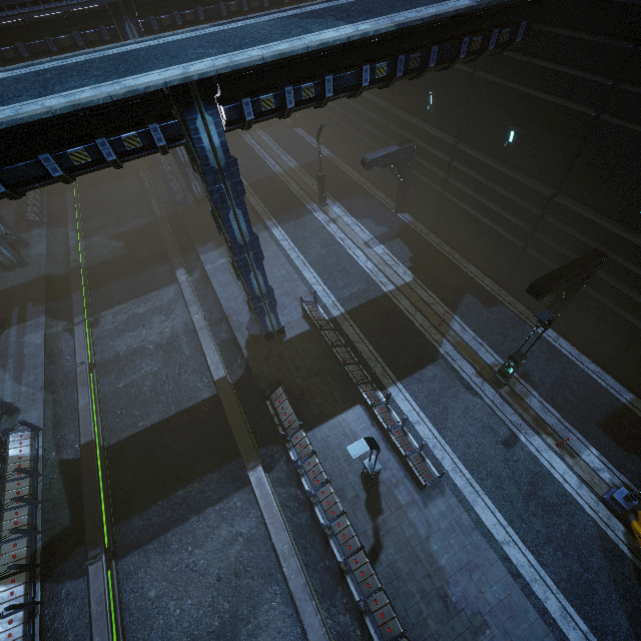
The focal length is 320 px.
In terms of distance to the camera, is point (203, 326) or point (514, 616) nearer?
point (514, 616)

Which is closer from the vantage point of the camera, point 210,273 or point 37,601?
point 37,601

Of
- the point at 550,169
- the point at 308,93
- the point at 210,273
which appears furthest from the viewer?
the point at 210,273

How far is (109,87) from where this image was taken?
7.58 metres

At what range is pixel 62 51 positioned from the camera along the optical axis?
1702cm

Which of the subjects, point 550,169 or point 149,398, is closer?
point 550,169

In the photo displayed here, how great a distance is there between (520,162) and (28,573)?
26.1 meters

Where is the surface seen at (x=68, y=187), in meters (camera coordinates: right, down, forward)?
(-23.77, -12.53, 30.25)

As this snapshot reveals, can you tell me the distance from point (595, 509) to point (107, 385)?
23179mm

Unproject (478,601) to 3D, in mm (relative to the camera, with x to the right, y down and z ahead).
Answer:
(5241, 9334, 10648)

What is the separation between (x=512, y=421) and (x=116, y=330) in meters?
22.5

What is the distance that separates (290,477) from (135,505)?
277 inches

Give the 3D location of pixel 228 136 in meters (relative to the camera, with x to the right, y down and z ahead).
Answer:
(-9.56, -19.17, 33.44)

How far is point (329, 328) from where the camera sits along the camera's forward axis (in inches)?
682

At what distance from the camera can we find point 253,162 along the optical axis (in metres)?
29.7

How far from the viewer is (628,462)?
12.8 m

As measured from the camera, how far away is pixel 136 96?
8.61 m

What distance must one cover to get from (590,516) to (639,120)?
1377 centimetres

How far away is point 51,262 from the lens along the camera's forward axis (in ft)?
77.6

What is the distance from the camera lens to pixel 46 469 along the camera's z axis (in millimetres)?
14492

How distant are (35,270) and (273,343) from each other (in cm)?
1899

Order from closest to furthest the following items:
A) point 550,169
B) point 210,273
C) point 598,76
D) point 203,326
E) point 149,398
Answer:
point 598,76 → point 550,169 → point 149,398 → point 203,326 → point 210,273

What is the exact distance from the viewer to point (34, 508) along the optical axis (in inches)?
521
